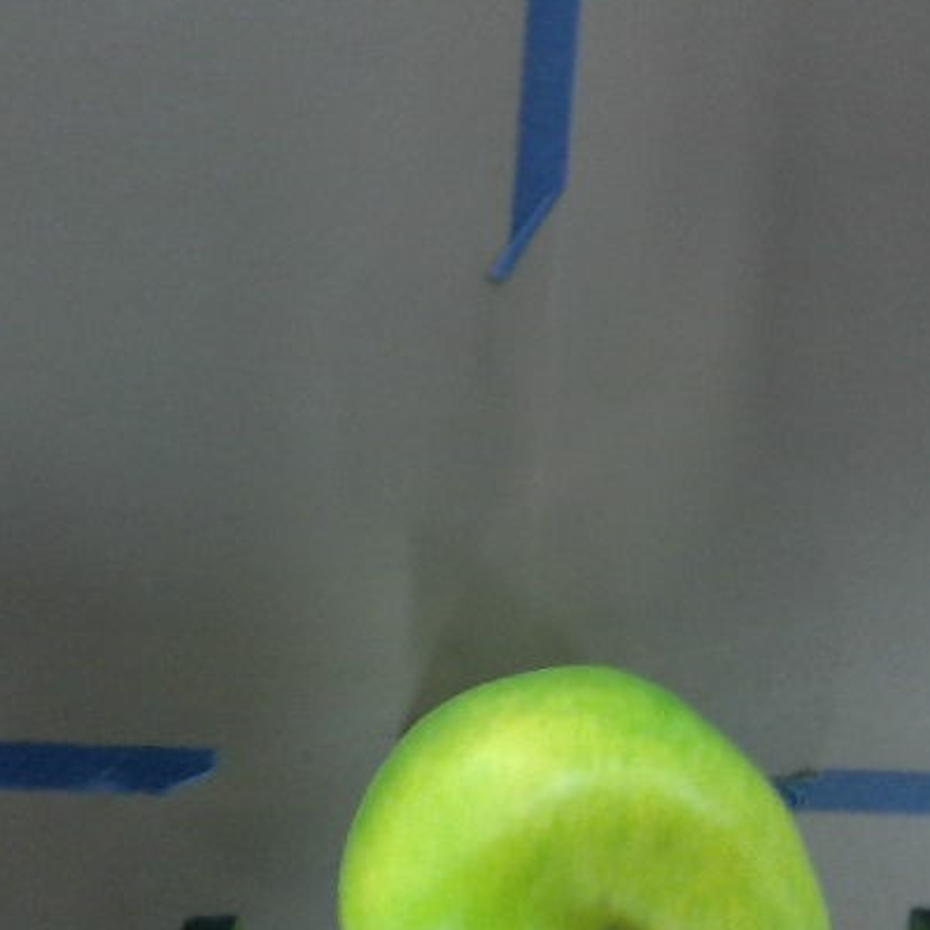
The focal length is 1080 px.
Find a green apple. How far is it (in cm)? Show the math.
Location: (583, 917)
Edges: (341, 884), (816, 884)
Span in the image = 816 - 341 = 475 px
Actual span ≈ 8.2 cm
Depth = focal length · actual span / span in the image = 1080 · 8.2 / 475 = 18.6 cm
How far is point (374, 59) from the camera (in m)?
0.20
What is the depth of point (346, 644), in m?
0.21
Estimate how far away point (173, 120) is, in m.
0.19
